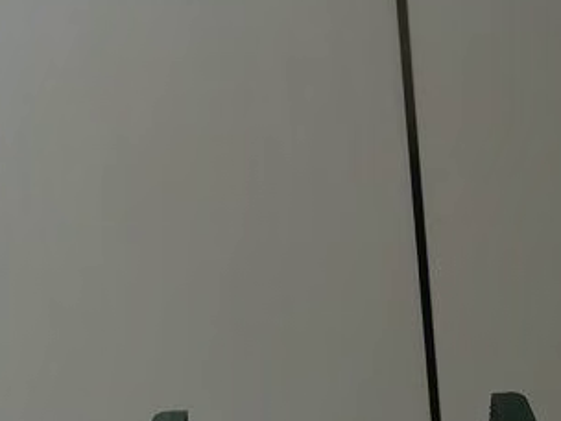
Question: Estimate how far from the lens pixel (495,183) is. Give it in millimeters. Number only.
Answer: 283

Question: Is it pixel (537,137) or the wall near (15,48) that's closer to the camera?
Answer: pixel (537,137)

Question: Of pixel (534,285) and pixel (37,228), which has the smaller depth?
Answer: pixel (534,285)

Question: Depth to pixel (113,13), please. Give it in millimeters. Number only.
Answer: 319

Question: Is the camera more than 100 mm away from pixel (235,34)? Yes or no?
Answer: yes

Question: Estimate the distance between the camera and pixel (347,60). Give it in millimeters. Number only.
Answer: 294

